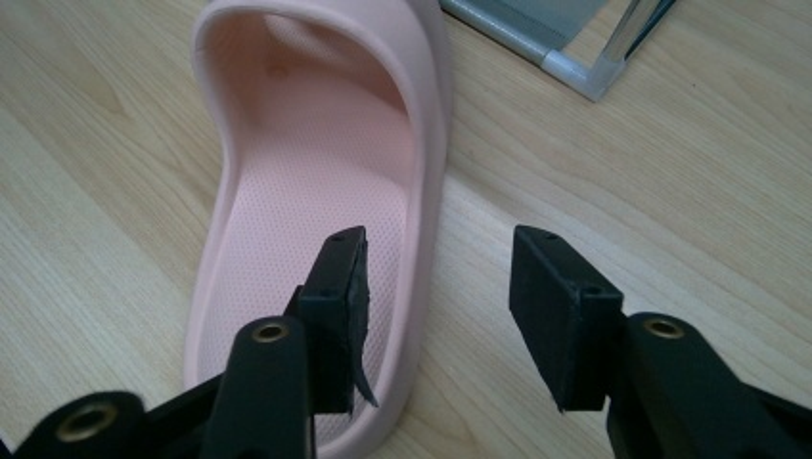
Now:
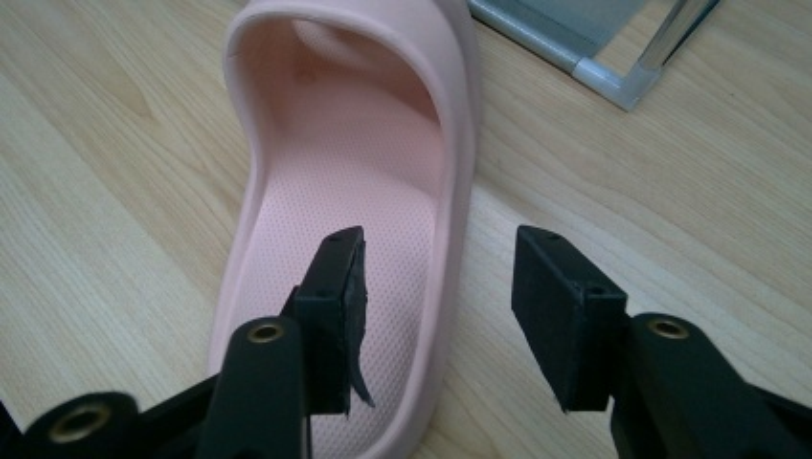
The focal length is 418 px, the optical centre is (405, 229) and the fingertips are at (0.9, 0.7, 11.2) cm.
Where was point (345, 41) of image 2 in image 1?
[315, 35]
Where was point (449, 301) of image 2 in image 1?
[421, 288]
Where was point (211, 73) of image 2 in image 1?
[184, 69]
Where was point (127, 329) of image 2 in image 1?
[102, 326]
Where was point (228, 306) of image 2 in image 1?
[203, 301]
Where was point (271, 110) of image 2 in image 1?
[243, 104]
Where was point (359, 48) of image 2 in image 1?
[328, 42]
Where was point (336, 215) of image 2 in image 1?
[309, 207]
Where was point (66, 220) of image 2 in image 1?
[37, 219]
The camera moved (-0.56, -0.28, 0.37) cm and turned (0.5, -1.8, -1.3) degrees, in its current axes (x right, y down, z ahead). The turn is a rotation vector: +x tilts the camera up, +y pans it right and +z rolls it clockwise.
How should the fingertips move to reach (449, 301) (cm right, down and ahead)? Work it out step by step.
In image 1: (421, 288)
Lens distortion: small
Without the rotation = (421, 288) rotated by (-0.5, 1.8, 1.3) degrees = (433, 292)
Parallax in x = 433 - 449 = -16 px
Pixels from centre = 433 - 405 = 28 px
Depth = (focal length * move right - pixels from centre * move ahead) / parallax = (418 * (-0.56) - 28 * 0.37) / (-16) = (-234.08 - 10.36) / (-16) = -244.44 / (-16) = 15.3 cm
Right of the camera = (x - centre x) * depth / focal length = (449 - 405) * 15.3 / 418 = 1.6 cm
Down from the camera = (y - centre y) * depth / focal length = (301 - 229) * 15.3 / 418 = 2.6 cm
From the fingertips = (right, down, depth) - fingertips = (1.6, 2.6, 15.3) - (0.9, 0.7, 11.2) = (0.7, 1.9, 4.1) cm
Between the fingers? no
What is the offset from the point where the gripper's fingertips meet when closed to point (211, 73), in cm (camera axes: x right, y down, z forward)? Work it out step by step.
In image 1: (184, 69)
Lens distortion: small
Without the rotation = (184, 69) rotated by (-0.5, 1.8, 1.3) degrees = (205, 71)
Parallax in x = 205 - 211 = -6 px, too small to triangulate
Depth by eye ~ 23.1 cm
Right of the camera = (x - centre x) * depth / focal length = (211 - 405) * 23.1 / 418 = -10.7 cm
Down from the camera = (y - centre y) * depth / focal length = (73 - 229) * 23.1 / 418 = -8.6 cm
From the fingertips = (right, down, depth) - fingertips = (-10.7, -8.6, 23.1) - (0.9, 0.7, 11.2) = (-11.6, -9.3, 11.9) cm
Between the fingers? no
